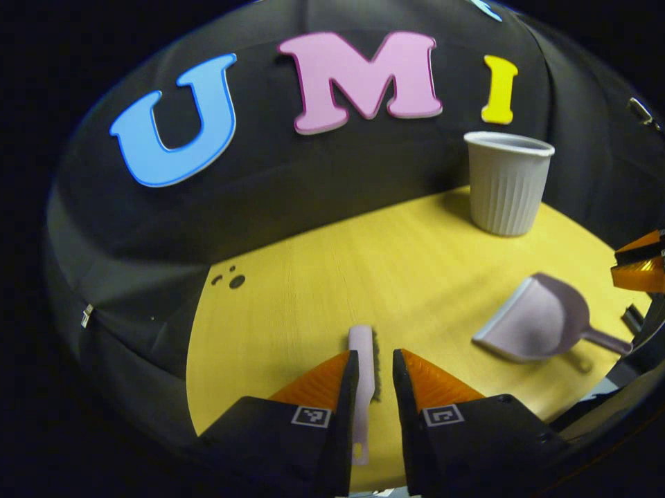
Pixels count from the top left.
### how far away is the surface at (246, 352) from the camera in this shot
Approximately 34.4 centimetres

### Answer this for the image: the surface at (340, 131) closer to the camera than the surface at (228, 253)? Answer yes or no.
Yes

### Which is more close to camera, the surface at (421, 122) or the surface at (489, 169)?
The surface at (489, 169)

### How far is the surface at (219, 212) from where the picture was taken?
Approximately 40.4 centimetres

